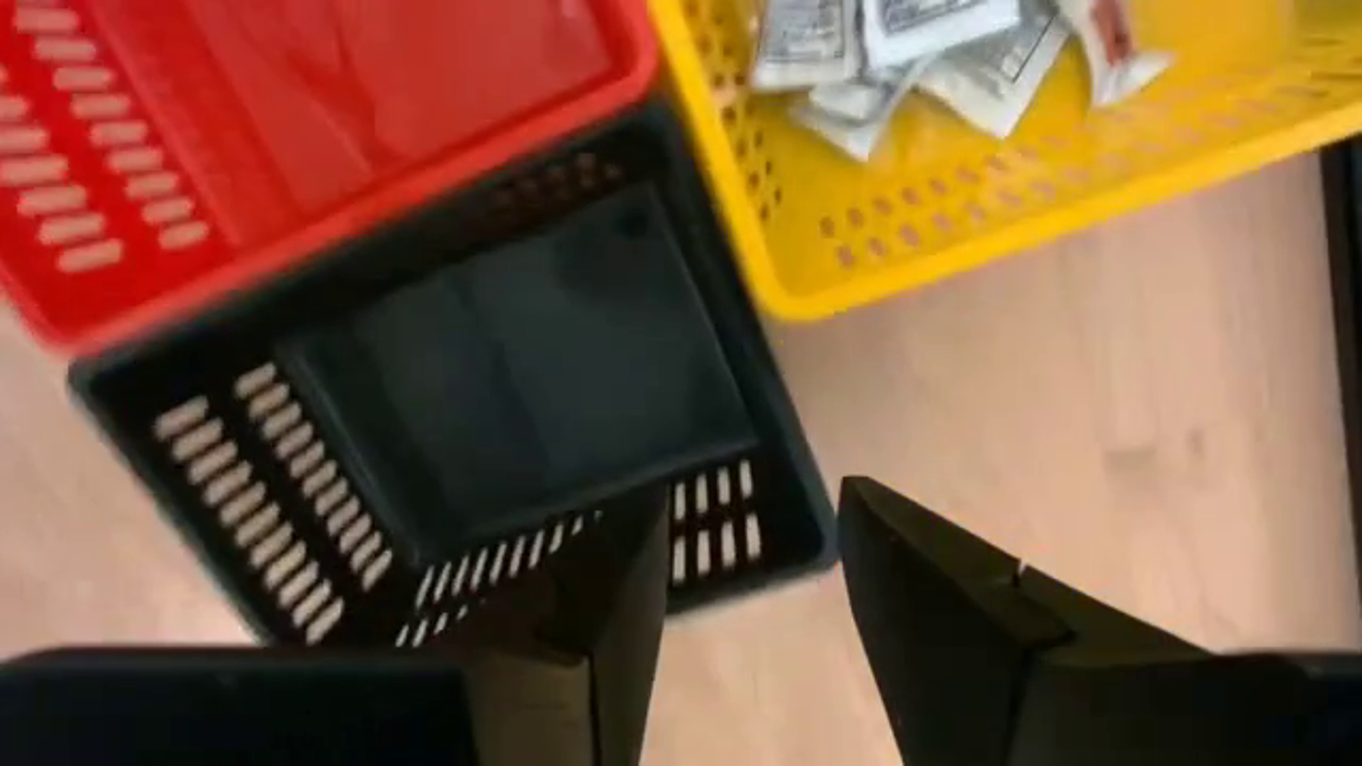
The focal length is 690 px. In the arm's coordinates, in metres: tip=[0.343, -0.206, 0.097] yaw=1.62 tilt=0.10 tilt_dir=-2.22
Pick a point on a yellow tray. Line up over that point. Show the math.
Yellow tray: at (848, 230)
Going straight down, the gripper lands at: (747, 405)
Gap right in the picture ≈ 0.023 m
Gap up in the picture ≈ 0.038 m
Picture right, in the arm's axes = (cos(yaw), sin(yaw)) = (cos(1.62), sin(1.62)) = (-0.049, 0.999)
Picture up, in the arm's axes = (-sin(yaw), cos(yaw)) = (-0.999, -0.049)
Move = gap right × picture right + gap up × picture up = 0.023 × (-0.049, 0.999) + 0.038 × (-0.999, -0.049) = (-0.039, 0.021) m
New position = tip + move = (0.343, -0.206) + (-0.039, 0.021) = (0.304, -0.185) m
Length of the move = √((-0.039)² + 0.021²) = 0.044 m
Already lined up (within 0.02 m)? 0.044 ≥ 0.02, so no
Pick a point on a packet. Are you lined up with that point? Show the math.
Packet: at (1122, 67)
Going straight down, the gripper lands at: (747, 405)
Gap right in the picture ≈ 0.087 m
Gap up in the picture ≈ 0.075 m
Picture right, in the arm's axes = (cos(yaw), sin(yaw)) = (cos(1.62), sin(1.62)) = (-0.049, 0.999)
Picture up, in the arm's axes = (-sin(yaw), cos(yaw)) = (-0.999, -0.049)
Move = gap right × picture right + gap up × picture up = 0.087 × (-0.049, 0.999) + 0.075 × (-0.999, -0.049) = (-0.079, 0.083) m
New position = tip + move = (0.343, -0.206) + (-0.079, 0.083) = (0.264, -0.123) m
Length of the move = √((-0.079)² + 0.083²) = 0.115 m
Lined up (within 0.02 m)? 0.115 ≥ 0.02, so no
